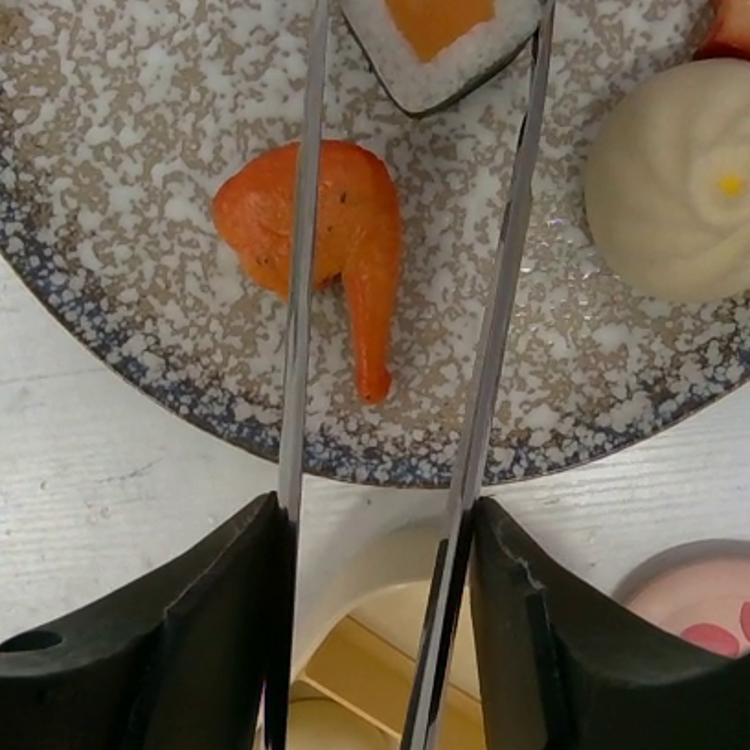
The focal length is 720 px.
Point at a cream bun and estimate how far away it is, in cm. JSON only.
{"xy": [706, 177], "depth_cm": 16.4}
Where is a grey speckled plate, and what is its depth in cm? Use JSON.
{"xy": [57, 149], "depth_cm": 19.8}
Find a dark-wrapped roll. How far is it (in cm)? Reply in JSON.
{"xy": [434, 30], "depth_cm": 17.4}
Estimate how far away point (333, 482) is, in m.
0.240
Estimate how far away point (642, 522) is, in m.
0.240
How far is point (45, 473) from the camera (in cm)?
24.4
